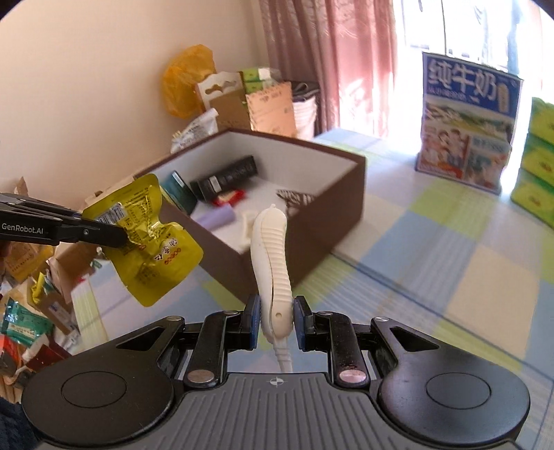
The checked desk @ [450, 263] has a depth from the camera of 327 mm.
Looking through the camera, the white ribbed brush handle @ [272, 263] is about 156 mm away.
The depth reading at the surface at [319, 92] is 1497 mm.
